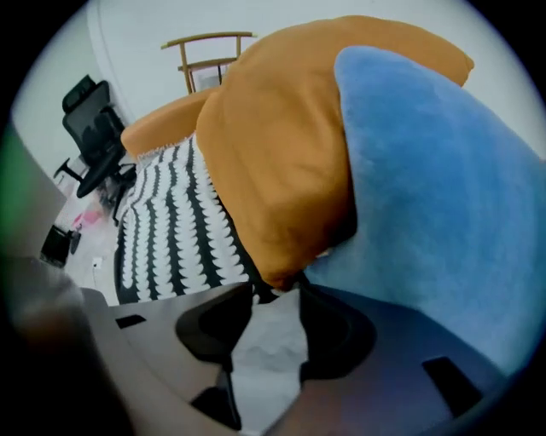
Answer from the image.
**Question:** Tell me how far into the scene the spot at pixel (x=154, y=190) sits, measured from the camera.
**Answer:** Seen from the camera, the spot at pixel (x=154, y=190) lies at a depth of 26.7 cm.

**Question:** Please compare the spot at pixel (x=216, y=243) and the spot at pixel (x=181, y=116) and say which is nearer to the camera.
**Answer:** Of the two, the spot at pixel (x=216, y=243) and the spot at pixel (x=181, y=116), the one nearest the camera is the spot at pixel (x=216, y=243).

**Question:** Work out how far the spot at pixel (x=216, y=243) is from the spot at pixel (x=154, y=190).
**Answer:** The distance of the spot at pixel (x=216, y=243) from the spot at pixel (x=154, y=190) is about 24.9 cm.

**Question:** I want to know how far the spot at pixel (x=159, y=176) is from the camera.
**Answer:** Measured from the camera, the spot at pixel (x=159, y=176) is 28.9 cm away.

